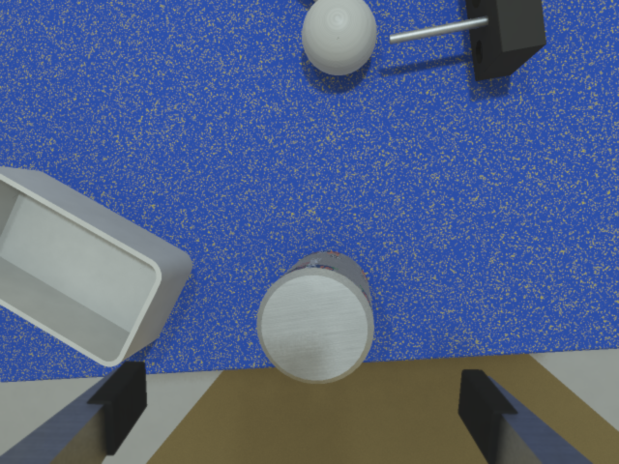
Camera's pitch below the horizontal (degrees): 82°
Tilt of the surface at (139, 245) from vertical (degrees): 0°
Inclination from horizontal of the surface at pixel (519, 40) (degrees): 0°
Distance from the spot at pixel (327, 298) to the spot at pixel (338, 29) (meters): 0.19 metres
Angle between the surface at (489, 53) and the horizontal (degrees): 90°
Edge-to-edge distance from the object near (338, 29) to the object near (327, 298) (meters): 0.14 metres
